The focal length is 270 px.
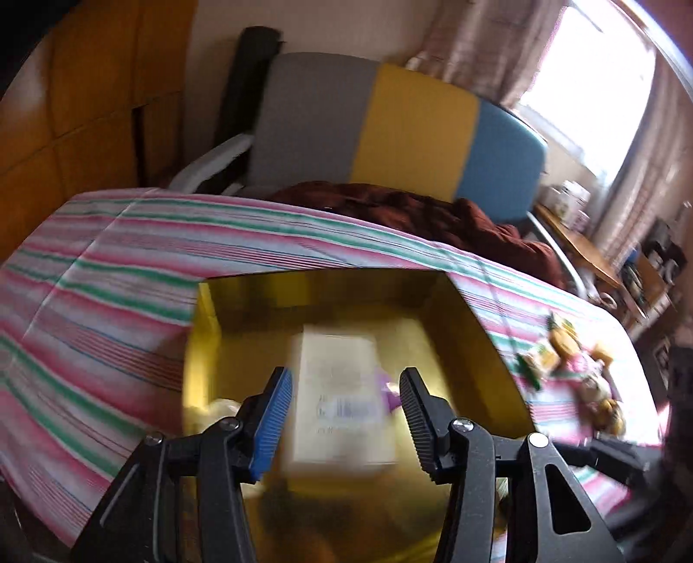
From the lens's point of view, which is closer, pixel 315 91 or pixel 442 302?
pixel 442 302

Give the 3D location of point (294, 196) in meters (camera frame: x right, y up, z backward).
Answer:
(-0.126, 0.273, -0.629)

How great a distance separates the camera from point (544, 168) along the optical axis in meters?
0.79

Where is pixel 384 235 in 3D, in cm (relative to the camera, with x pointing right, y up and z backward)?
(6.6, 11.3, -42.7)

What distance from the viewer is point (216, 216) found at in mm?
378

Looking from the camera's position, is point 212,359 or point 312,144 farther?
point 312,144

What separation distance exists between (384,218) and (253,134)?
59.1 centimetres

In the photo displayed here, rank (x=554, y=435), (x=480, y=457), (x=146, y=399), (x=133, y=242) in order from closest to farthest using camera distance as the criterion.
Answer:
(x=480, y=457)
(x=146, y=399)
(x=554, y=435)
(x=133, y=242)

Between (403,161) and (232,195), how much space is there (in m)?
0.60

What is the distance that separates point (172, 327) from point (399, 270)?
254mm

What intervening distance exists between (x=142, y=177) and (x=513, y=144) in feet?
4.86

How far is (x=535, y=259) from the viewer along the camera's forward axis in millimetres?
534

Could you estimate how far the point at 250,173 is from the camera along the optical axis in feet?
2.79

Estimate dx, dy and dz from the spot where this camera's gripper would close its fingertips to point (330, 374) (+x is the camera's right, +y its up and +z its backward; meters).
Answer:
(-0.007, -0.004, -0.012)

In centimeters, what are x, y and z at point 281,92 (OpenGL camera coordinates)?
(-21.4, 72.0, -67.6)

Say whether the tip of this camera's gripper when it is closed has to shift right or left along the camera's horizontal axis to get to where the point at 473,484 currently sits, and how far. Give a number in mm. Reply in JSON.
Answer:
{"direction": "right", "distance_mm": 33}

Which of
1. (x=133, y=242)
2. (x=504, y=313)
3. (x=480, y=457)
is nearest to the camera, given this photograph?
(x=480, y=457)

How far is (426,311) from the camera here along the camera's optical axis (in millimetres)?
326

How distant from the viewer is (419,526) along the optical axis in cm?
15.9

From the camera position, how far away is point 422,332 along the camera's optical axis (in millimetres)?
303

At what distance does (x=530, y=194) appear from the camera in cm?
83.5

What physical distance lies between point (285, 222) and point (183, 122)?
1.14 meters

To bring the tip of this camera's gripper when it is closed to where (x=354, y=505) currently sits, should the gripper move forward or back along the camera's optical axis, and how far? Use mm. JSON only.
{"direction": "forward", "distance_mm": 37}

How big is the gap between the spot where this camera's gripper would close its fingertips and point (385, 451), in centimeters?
4.8

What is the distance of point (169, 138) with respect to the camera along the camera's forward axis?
835 millimetres

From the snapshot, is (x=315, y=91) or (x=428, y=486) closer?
(x=428, y=486)

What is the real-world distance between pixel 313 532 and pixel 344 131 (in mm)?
966
